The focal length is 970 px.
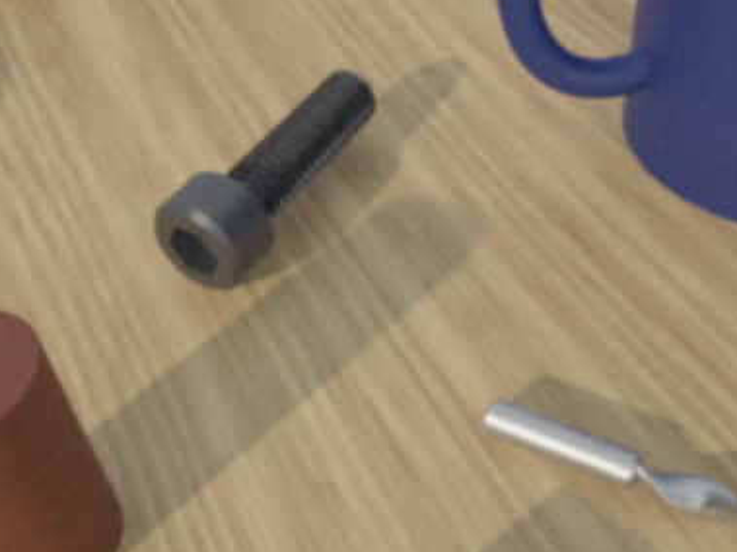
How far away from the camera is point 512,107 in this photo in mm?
271

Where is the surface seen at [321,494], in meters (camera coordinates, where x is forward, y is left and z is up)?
(0.184, 0.009, -0.042)

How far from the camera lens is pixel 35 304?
0.752ft

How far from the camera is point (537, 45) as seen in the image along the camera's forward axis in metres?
0.223

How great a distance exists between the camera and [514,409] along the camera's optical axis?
185 mm

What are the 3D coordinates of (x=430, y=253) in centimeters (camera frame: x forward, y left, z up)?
(23.1, -1.5, 0.5)

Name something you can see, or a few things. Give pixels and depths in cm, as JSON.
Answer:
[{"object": "bolt", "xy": [259, 185], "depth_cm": 22.7}]

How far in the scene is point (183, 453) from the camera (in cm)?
19.4

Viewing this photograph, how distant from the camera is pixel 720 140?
0.721 ft

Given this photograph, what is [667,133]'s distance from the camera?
23.2 cm

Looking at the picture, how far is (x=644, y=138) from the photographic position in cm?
24.3
